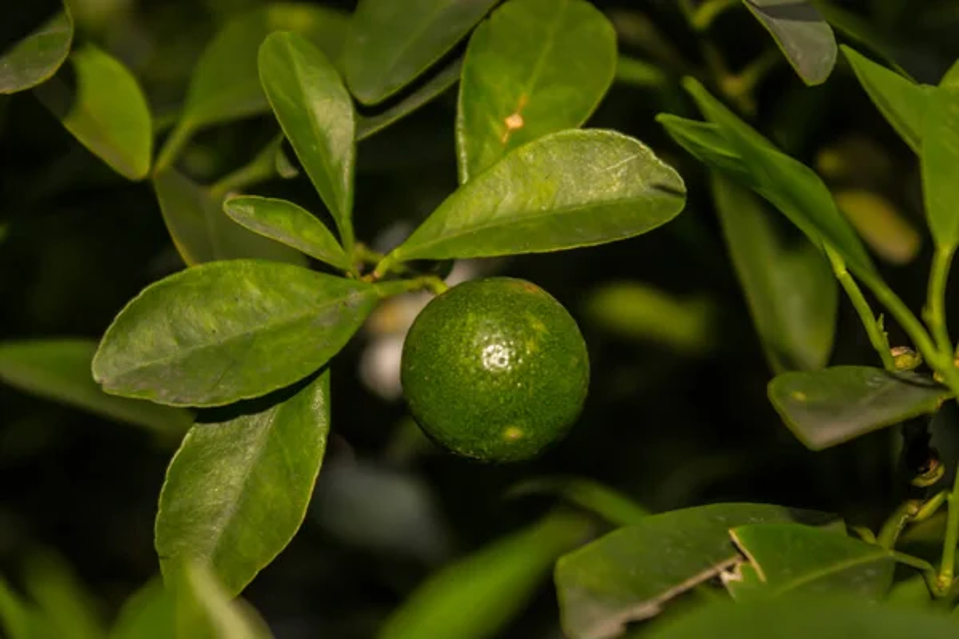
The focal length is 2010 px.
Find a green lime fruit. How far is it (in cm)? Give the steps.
Location: (494, 369)
Endpoints: (403, 349), (585, 390)
Size in the image = sqrt((585 - 403)^2 + (390 - 349)^2) = 187 px
Actual size ≈ 3.1 cm
Distance from the camera = focal length * actual size / size in the image = 2010 * 3.1 / 187 = 33.3 cm
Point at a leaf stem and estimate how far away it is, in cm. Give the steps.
Location: (862, 310)
Endpoints: (828, 246), (894, 369)
Size in the image = sqrt((894 - 828)^2 + (369 - 246)^2) = 140 px
Actual size ≈ 2.2 cm
Distance from the camera = focal length * actual size / size in the image = 2010 * 2.2 / 140 = 31.6 cm
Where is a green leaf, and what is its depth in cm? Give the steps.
Location: (552, 200)
Endpoints: (389, 257), (673, 171)
Size in the image = sqrt((673 - 389)^2 + (257 - 171)^2) = 297 px
Actual size ≈ 5.0 cm
Distance from the camera = focal length * actual size / size in the image = 2010 * 5.0 / 297 = 33.8 cm
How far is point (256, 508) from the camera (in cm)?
33.1
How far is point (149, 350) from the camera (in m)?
0.322
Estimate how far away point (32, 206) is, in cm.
41.2
